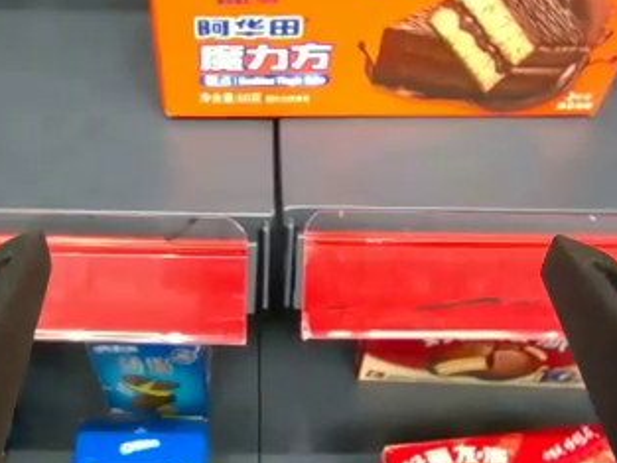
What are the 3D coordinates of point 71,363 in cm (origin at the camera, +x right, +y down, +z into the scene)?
(-23.8, 13.3, 62.4)

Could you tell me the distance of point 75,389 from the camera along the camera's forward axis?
0.608 metres

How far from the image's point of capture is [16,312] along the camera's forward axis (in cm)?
10.0

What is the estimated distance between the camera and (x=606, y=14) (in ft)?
0.813

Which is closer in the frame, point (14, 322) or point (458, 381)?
point (14, 322)

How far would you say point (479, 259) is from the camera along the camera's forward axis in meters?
0.236

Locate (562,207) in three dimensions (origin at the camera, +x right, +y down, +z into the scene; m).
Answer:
(0.092, -0.008, 0.243)

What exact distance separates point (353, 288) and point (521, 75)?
0.360 feet

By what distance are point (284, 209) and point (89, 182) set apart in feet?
0.243

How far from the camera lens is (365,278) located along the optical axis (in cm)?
23.6

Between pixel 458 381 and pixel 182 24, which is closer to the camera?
pixel 182 24

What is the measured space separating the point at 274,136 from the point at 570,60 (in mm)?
118

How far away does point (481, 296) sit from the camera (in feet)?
0.792

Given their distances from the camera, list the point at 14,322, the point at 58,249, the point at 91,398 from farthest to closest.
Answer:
1. the point at 91,398
2. the point at 58,249
3. the point at 14,322

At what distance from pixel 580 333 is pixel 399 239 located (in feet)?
0.396

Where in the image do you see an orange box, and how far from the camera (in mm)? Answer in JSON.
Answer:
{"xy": [416, 8], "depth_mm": 241}

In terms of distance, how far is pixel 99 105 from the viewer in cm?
27.1

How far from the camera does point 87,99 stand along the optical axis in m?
0.273
